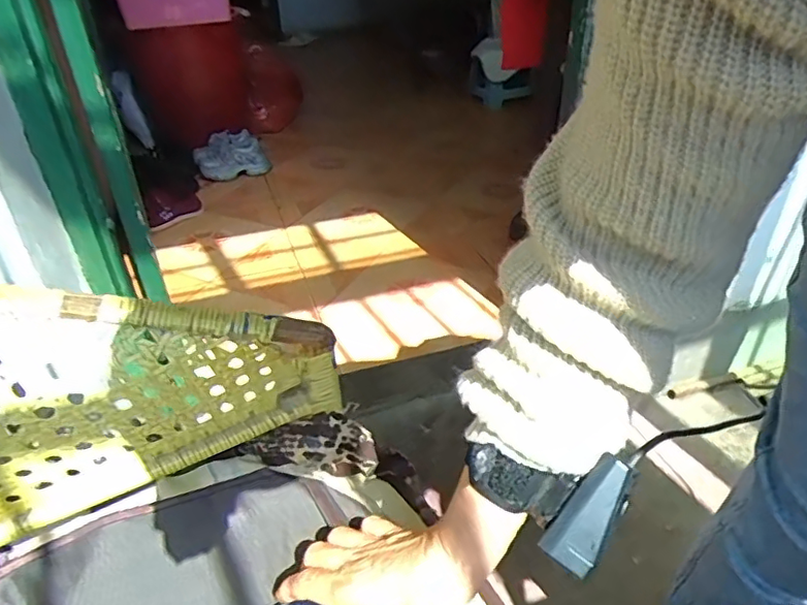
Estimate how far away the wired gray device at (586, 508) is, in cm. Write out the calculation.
Endpoints: (629, 466), (558, 564)
Physical size ≈ 6.9 cm
Size in pixels = √((629 - 558)² + (564 - 466)²) = 121 px
Focal length ≈ 590 px
Distance from the camera = focal length × physical size / size in pixels = 590 × 6.9 / 121 = 33.6 cm
